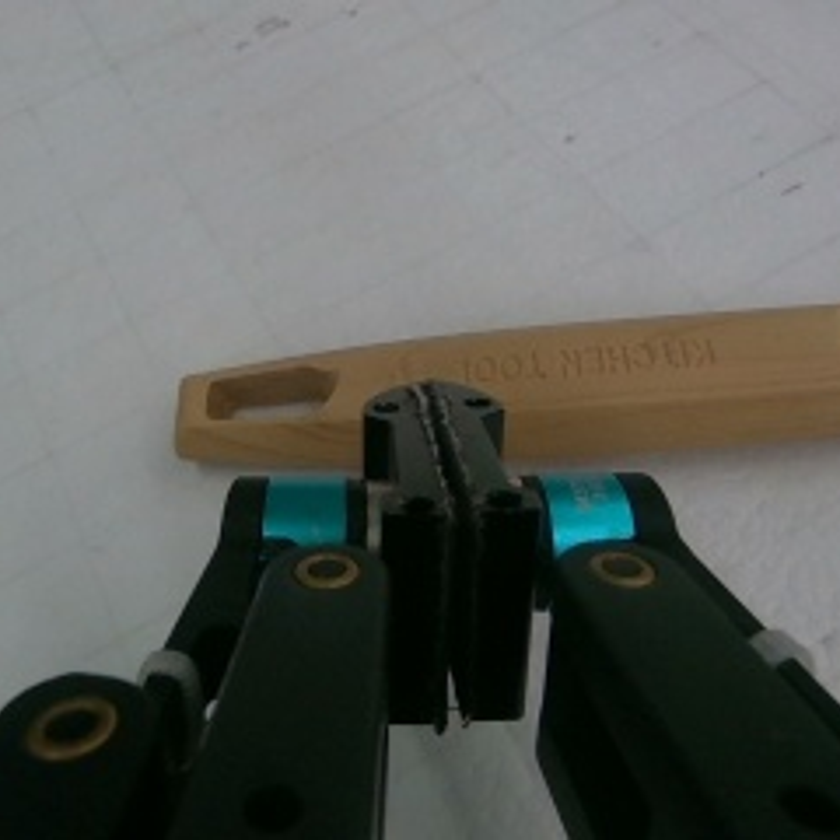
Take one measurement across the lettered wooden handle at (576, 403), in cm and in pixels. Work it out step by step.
True size ≈ 2.0 cm
Endpoints: (571, 328), (581, 457)
Size in pixels = √((581 − 571)² + (457 − 328)²) = 129 px
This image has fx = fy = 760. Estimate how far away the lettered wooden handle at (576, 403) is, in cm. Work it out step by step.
Distance = focal length × true size / size in pixels = 760 × 2.0 / 129 = 11.8 cm
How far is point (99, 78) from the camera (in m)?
0.190
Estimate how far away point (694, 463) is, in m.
0.124
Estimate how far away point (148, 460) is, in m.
0.136
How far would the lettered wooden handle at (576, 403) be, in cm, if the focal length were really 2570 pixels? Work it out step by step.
Distance = focal length × true size / size in pixels = 2570 × 2.0 / 129 = 39.8 cm
